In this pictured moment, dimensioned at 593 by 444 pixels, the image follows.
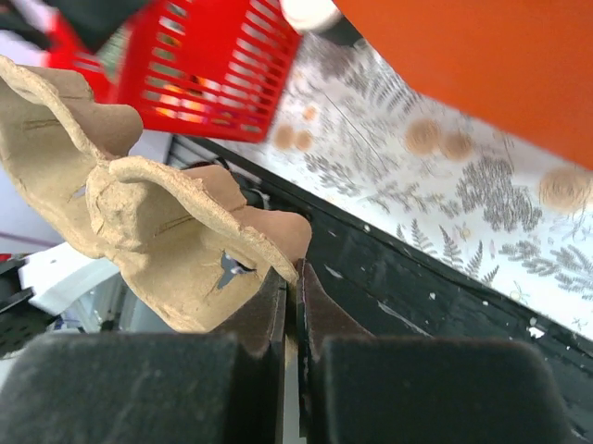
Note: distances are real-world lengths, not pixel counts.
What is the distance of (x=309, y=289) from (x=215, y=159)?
57.8cm

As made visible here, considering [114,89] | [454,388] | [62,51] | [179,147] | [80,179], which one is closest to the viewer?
[454,388]

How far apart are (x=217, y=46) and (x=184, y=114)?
90 mm

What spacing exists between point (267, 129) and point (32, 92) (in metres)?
0.425

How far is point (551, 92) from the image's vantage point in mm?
206

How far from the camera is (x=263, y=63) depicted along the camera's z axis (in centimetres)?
49.1

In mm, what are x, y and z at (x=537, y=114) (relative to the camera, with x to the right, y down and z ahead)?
(167, -77, 249)

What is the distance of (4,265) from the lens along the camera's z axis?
0.416 m

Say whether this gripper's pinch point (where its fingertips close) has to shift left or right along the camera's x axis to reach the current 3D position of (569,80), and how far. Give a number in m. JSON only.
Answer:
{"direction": "right", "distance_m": 0.138}

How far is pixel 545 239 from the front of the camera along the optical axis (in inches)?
12.65

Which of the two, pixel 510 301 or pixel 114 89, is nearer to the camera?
pixel 510 301

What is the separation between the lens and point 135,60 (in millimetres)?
367

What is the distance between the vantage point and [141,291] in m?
0.185

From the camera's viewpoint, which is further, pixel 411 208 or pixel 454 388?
pixel 411 208

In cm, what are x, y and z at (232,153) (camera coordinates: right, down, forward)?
(-11.1, -12.6, 62.6)

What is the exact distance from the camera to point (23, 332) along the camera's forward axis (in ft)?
1.318

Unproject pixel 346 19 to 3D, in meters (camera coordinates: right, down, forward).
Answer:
(0.052, -0.218, 0.381)

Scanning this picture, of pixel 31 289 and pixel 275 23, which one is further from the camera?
pixel 275 23

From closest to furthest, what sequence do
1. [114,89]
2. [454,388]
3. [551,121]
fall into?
[454,388] → [551,121] → [114,89]

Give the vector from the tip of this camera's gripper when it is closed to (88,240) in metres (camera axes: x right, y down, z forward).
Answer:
(-0.110, -0.012, 0.045)

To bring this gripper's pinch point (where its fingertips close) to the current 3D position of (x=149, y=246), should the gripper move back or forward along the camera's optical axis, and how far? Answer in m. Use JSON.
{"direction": "forward", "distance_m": 0.026}

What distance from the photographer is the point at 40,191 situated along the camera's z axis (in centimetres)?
21.1

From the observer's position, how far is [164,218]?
17.0 cm

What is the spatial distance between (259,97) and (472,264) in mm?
356

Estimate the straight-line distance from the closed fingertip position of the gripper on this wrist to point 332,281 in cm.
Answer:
33.1

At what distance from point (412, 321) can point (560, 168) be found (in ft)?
0.673

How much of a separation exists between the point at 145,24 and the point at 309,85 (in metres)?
0.231
